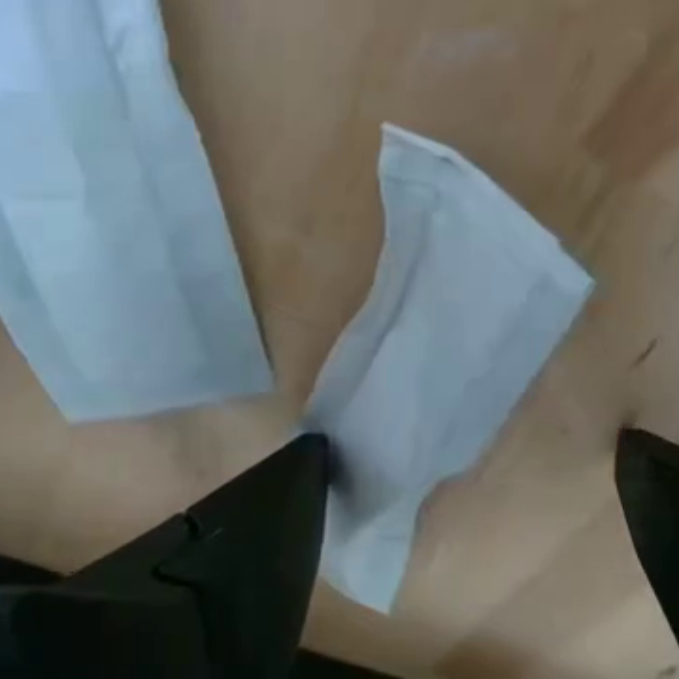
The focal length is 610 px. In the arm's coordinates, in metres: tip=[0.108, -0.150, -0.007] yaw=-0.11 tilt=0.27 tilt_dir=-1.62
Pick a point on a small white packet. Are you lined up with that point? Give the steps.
Small white packet: pixel (59, 140)
Spot straight below the gripper: (467, 452)
Gap right in the image ~ -0.053 m
Gap up in the image ~ 0.057 m
Image right, in the arm's axes = (cos(yaw), sin(yaw)) = (cos(-0.11), sin(-0.11)) = (0.994, -0.110)
Image up, in the arm's axes = (-sin(yaw), cos(yaw)) = (0.110, 0.994)
Move = gap right * image right + gap up * image up = -0.053 * (0.994, -0.110) + 0.057 * (0.110, 0.994) = (-0.046, 0.062) m
New position = tip + move = (0.108, -0.150) + (-0.046, 0.062) = (0.062, -0.088) m
Length of the move = sqrt((-0.046)**2 + 0.062**2) = 0.077 m
Lined up (within 0.02 m)? 0.077 >= 0.02, so no
